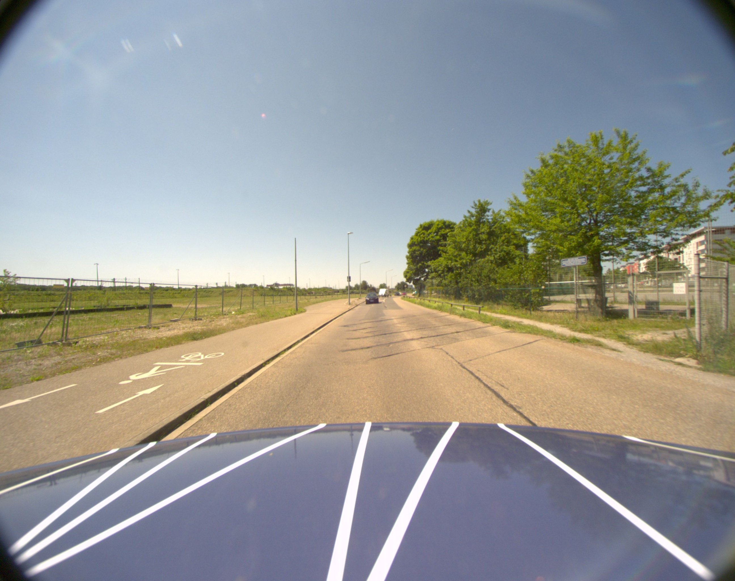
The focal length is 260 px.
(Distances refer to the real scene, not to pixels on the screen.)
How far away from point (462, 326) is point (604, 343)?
4833 millimetres

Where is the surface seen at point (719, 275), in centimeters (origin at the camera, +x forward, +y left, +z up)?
(579, -786, 39)

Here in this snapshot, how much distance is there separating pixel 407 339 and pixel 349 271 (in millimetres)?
23019

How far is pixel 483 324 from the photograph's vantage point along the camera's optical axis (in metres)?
11.3

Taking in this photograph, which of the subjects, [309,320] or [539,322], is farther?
[309,320]

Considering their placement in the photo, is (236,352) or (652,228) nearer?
(236,352)

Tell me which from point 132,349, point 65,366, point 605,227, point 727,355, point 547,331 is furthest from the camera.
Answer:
point 605,227

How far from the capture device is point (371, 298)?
3255 cm

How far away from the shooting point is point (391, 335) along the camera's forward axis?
978 cm

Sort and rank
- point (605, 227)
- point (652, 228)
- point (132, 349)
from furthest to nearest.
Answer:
point (605, 227), point (652, 228), point (132, 349)

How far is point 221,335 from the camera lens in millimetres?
9641

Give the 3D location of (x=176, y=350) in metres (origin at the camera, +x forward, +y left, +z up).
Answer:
(7.31, 5.46, -1.62)

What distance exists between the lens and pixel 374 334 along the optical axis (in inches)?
400

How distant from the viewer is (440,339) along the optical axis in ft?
28.2

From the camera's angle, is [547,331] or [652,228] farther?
[652,228]

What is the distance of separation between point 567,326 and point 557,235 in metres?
5.21

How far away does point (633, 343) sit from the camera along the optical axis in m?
7.38

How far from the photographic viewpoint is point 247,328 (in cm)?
1161

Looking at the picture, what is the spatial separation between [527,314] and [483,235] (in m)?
17.5

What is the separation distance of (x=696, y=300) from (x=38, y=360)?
569 inches

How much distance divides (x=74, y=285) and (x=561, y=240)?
18618mm

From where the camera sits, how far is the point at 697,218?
1100cm

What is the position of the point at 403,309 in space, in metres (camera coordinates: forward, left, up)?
(22.10, -3.00, -1.40)
